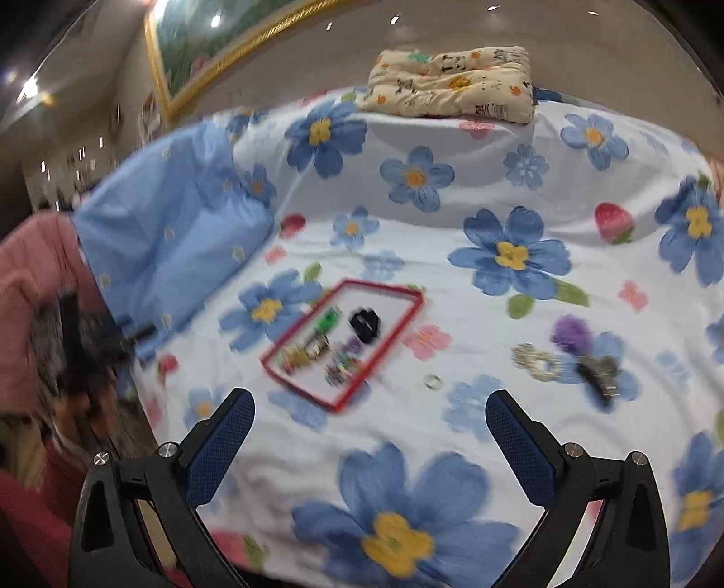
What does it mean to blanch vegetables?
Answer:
Boil briefly, then cool in ice water
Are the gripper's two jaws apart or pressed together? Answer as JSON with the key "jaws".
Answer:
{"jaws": "apart"}
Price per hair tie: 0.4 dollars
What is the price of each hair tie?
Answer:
Each hair tie costs 0.4 dollars.
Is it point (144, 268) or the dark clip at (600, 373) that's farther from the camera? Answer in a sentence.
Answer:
I think point (144, 268).
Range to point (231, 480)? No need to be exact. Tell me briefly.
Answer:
Roughly 13 in.
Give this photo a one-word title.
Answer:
Floral
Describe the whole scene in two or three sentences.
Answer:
A gripper with two black and blue jaws hovers over a surface covered in white fabric with large blue flowers. Small accessories lie on the fabric, some of them inside a tray with a red rim and others loose to the right. A gold-framed picture hangs on the wall behind, and someone's hand is holding a dark device at the left.
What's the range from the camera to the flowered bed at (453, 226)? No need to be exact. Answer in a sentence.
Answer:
The camera is 25 in from the flowered bed at (453, 226).
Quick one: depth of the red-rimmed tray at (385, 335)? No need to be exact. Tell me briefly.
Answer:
Estimated at 20 in.
